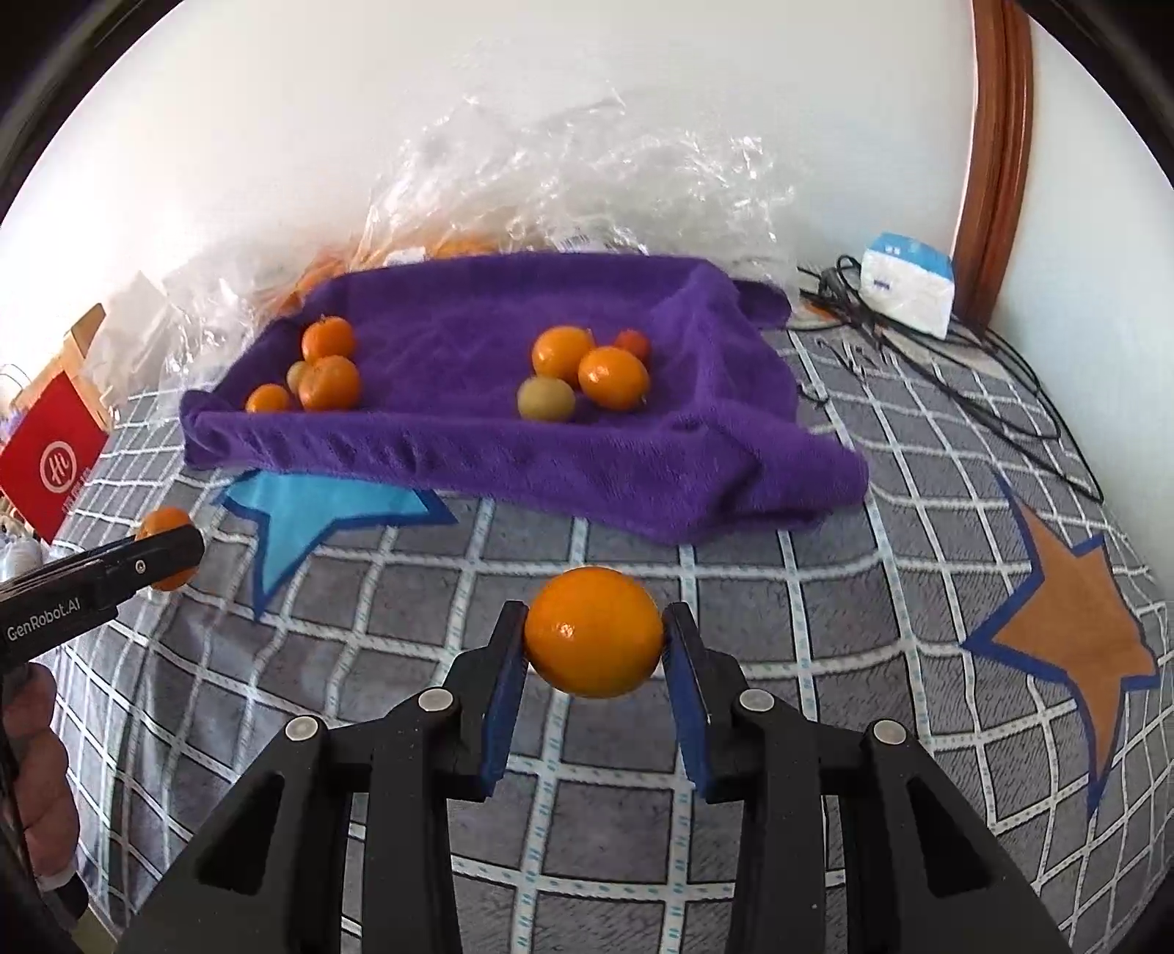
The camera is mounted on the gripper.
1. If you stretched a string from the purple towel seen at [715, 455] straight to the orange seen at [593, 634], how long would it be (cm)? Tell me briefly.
8.7 cm
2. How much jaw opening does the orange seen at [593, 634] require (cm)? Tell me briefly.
Just about 3.3 cm.
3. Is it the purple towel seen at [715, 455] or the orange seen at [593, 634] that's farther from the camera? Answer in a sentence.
The purple towel lies farther out.
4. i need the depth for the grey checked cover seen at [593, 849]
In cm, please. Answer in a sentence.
The depth is 10.4 cm.
